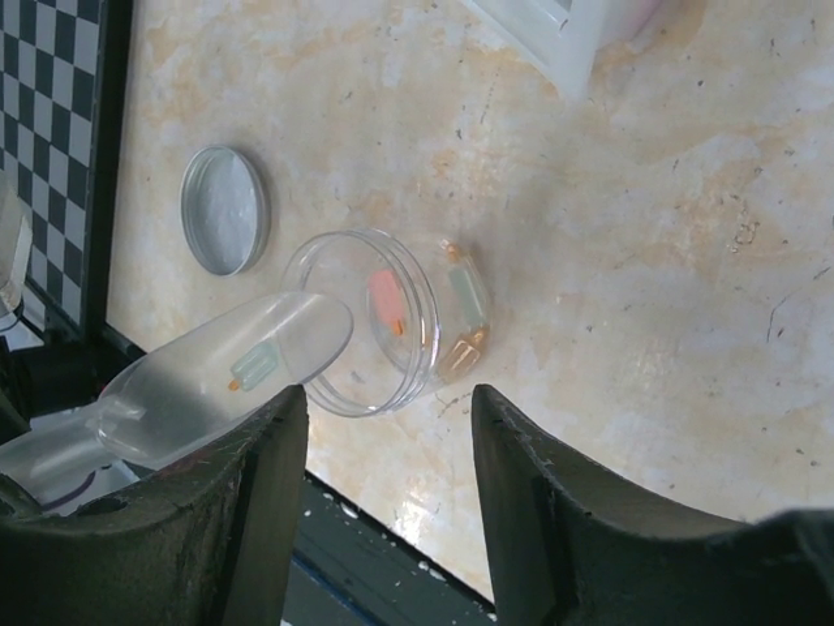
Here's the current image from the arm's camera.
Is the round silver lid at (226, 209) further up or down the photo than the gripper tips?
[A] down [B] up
B
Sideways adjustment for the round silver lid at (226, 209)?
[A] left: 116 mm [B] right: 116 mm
A
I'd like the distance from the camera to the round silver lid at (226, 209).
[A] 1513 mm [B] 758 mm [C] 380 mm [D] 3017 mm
C
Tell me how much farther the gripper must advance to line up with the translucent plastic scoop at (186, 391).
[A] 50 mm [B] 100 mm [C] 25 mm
A
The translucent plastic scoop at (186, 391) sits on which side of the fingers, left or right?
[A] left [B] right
A
